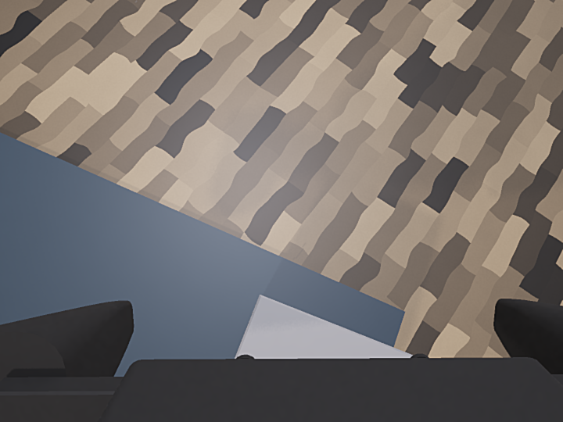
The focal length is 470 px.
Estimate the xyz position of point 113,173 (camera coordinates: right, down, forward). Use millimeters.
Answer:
(-74, -16, 207)

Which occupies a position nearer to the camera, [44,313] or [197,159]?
[44,313]

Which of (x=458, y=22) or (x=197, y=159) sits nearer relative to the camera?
(x=197, y=159)

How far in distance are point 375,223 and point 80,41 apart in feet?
0.54

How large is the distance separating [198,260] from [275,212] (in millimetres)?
40

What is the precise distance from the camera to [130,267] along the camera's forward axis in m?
0.19

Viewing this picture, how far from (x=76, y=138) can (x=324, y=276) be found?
0.13 meters

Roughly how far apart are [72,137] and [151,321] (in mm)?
90

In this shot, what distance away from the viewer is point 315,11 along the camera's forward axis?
0.25 meters

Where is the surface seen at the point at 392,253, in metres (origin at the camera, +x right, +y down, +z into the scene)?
(0.049, 0.019, 0.209)

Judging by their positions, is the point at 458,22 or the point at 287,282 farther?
the point at 458,22

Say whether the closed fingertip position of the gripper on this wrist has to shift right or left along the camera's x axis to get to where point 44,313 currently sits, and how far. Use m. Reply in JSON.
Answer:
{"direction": "left", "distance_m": 0.103}

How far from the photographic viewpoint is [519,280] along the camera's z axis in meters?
0.21

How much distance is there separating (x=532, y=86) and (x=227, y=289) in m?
0.19

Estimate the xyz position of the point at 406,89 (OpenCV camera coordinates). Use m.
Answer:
(0.063, -0.061, 0.238)

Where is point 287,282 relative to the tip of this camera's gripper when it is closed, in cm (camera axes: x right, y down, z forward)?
(-0.7, -0.2, 5.5)

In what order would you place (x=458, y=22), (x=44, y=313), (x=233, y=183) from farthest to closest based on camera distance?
(x=458, y=22) → (x=233, y=183) → (x=44, y=313)

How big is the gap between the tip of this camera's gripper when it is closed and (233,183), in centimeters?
8.8

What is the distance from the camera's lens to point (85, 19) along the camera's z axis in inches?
9.09

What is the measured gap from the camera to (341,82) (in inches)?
9.25

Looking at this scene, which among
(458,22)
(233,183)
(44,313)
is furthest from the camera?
(458,22)

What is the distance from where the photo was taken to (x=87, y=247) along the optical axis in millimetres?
194

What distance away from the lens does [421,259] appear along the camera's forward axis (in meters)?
0.21

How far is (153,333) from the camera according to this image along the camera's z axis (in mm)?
186

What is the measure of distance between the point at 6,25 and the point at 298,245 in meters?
0.17

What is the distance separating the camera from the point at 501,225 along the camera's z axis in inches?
8.62
